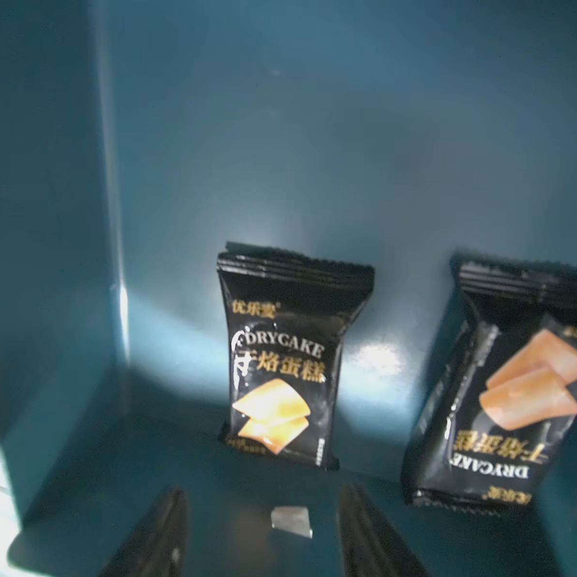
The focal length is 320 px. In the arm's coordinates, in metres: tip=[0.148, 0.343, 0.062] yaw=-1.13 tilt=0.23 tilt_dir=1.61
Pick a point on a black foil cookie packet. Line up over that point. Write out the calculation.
Black foil cookie packet: at (285, 359)
Spot straight below the gripper: (297, 407)
Error right in the picture ~ -0.005 m
Error up in the picture ~ 0.019 m
Picture right, in the arm's axes = (cos(yaw), sin(yaw)) = (cos(-1.13), sin(-1.13)) = (0.427, -0.904)
Picture up, in the arm's axes = (-sin(yaw), cos(yaw)) = (0.904, 0.427)
Move = error right * picture right + error up * picture up = -0.005 * (0.427, -0.904) + 0.019 * (0.904, 0.427) = (0.015, 0.013) m
New position = tip + move = (0.148, 0.343) + (0.015, 0.013) = (0.163, 0.356) m
Distance to move = sqrt(0.015**2 + 0.013**2) = 0.01985 m
Already lined up (within 0.02 m)? 0.01985 < 0.02, so yes
